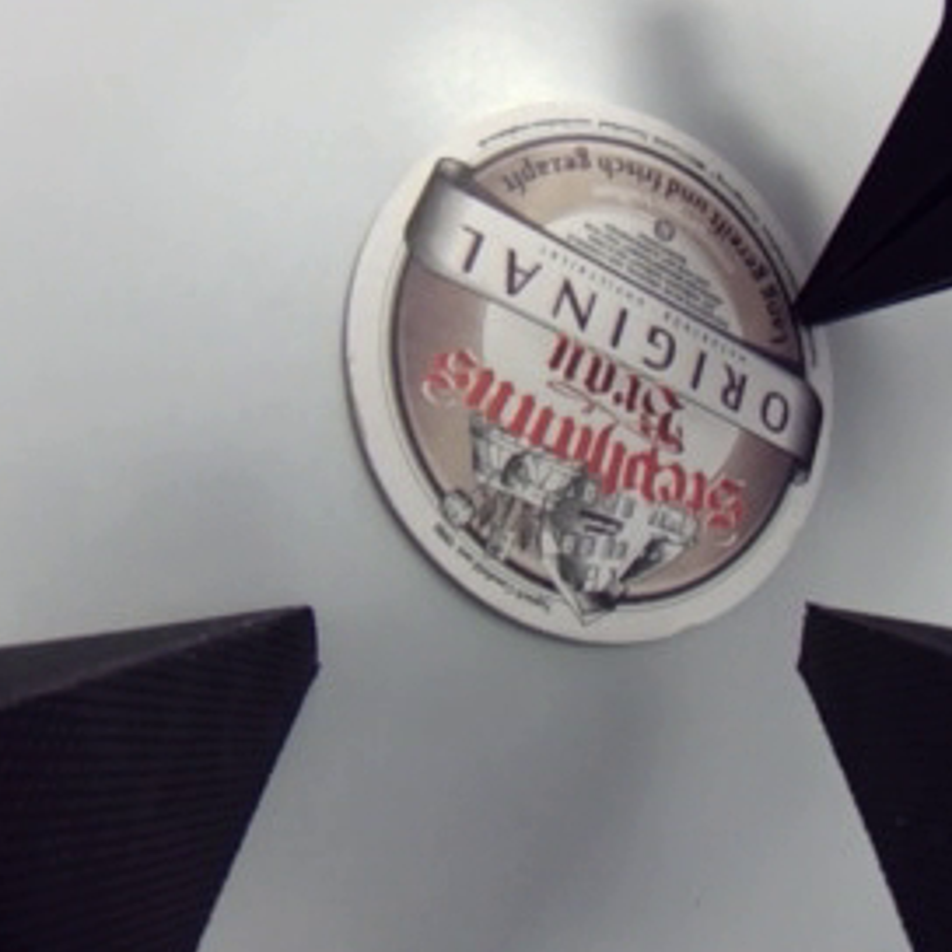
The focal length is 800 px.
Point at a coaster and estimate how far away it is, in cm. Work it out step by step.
Location: (586, 407)
Edges: (496, 120), (668, 634)
Apparent size = √((668 − 496)² + (634 − 120)²) = 542 px
Physical size ≈ 10.0 cm
Distance = focal length × physical size / apparent size = 800 × 10.0 / 542 = 14.8 cm
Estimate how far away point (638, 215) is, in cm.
15.0
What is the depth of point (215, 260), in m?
0.116
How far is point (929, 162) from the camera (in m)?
0.122
